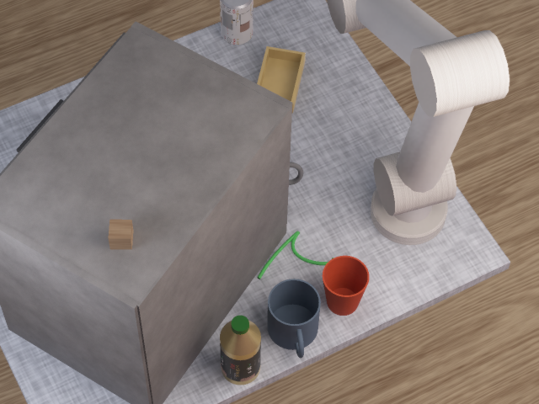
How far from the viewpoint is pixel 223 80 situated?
224.7 cm

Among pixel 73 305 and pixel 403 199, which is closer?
pixel 73 305

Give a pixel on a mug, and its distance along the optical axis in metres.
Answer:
(293, 315), 2.475 metres

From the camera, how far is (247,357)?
2.313 metres

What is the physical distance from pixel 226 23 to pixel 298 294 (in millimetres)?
615

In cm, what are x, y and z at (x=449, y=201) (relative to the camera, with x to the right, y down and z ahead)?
(34.2, -0.1, 261.0)

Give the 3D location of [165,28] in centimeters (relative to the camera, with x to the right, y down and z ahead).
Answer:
(-30.2, -50.5, 398.5)

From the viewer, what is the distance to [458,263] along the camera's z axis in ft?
8.331

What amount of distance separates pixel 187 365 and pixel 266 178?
37.6 centimetres

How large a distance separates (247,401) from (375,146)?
0.961 m

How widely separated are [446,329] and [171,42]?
1.473m

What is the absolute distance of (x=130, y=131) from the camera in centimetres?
219.1

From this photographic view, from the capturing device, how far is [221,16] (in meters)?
2.744

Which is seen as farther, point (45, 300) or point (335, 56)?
point (335, 56)

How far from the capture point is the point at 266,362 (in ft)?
7.973

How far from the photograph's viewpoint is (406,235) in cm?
253.1

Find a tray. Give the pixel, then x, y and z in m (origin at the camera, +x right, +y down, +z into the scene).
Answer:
[282, 72], at (0.026, -0.260, 2.761)

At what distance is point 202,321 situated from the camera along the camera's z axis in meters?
2.360

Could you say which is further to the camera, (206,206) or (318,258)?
(318,258)
